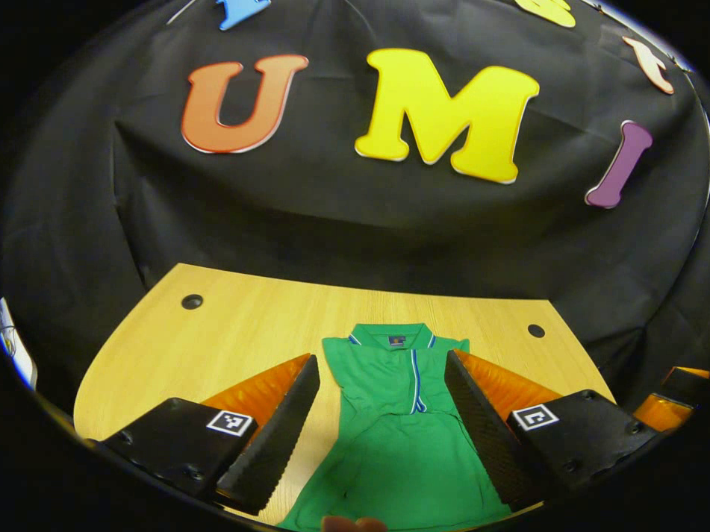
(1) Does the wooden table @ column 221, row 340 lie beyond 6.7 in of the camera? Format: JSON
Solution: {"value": true}
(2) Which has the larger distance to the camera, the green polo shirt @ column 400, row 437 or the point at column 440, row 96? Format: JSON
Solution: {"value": "point at column 440, row 96"}
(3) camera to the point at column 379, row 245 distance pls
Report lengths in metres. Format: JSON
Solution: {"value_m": 0.461}
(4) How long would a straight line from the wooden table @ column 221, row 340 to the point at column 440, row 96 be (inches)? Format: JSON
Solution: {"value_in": 23.9}
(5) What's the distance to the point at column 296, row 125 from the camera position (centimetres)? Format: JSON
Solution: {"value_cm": 34.9}
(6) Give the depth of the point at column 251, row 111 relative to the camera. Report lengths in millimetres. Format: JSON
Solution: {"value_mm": 335}
